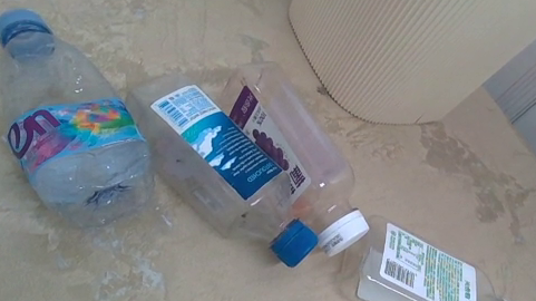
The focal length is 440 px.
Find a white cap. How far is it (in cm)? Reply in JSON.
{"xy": [350, 229], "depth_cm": 31.7}
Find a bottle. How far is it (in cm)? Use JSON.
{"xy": [80, 151], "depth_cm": 24.6}
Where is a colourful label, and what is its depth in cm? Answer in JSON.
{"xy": [187, 109], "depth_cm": 29.2}
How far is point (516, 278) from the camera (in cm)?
46.6
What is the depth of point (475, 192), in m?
0.512
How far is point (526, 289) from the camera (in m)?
0.466
